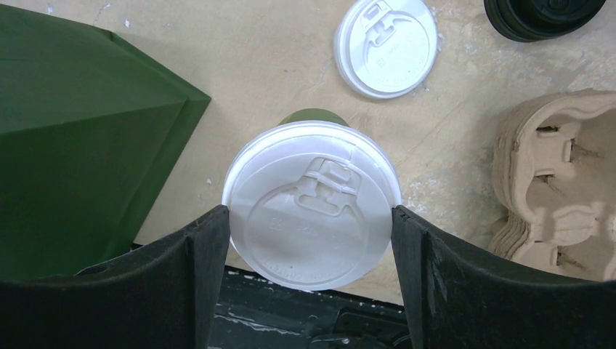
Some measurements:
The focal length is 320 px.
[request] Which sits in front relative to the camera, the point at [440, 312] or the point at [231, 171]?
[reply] point at [440, 312]
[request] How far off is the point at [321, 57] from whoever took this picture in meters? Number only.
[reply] 0.294
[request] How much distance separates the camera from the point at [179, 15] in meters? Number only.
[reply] 0.286
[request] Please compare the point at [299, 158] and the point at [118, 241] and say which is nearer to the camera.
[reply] point at [299, 158]
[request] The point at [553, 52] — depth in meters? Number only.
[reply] 0.286
